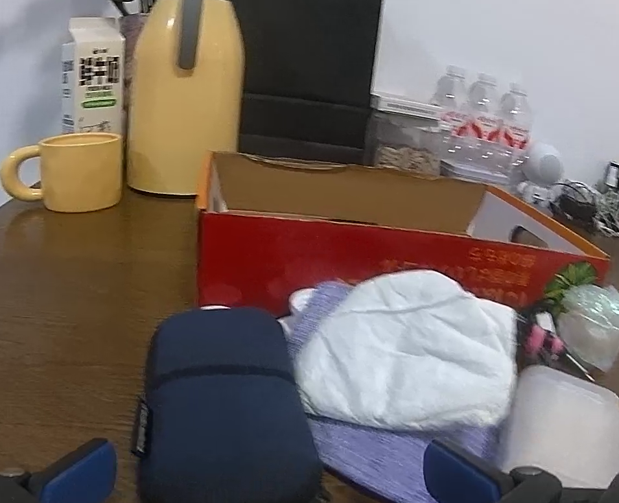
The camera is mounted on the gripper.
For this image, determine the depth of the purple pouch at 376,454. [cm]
It's 19.4cm away.
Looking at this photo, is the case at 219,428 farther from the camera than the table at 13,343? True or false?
false
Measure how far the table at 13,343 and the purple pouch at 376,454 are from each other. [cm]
Somewhere around 21.7cm.
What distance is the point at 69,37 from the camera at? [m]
Roughly 0.561m.
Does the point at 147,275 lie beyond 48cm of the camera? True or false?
false
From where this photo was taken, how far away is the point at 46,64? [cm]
Looks like 71.4cm.
